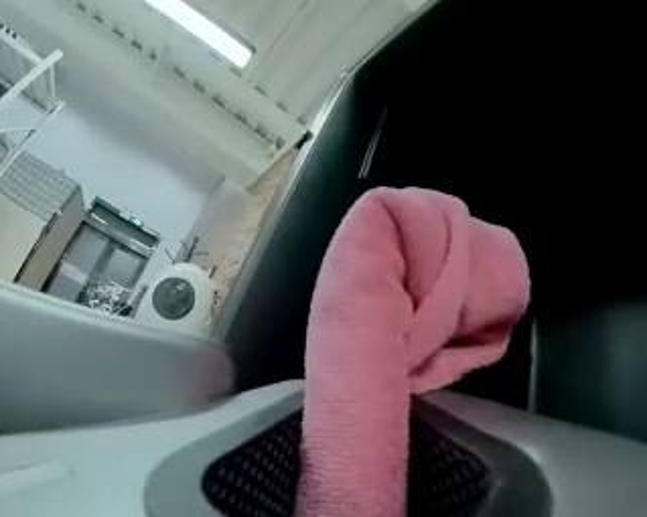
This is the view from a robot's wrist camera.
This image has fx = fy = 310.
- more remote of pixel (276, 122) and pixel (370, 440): pixel (276, 122)
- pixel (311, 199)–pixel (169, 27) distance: 2.97 meters
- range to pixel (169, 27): 2.06 meters
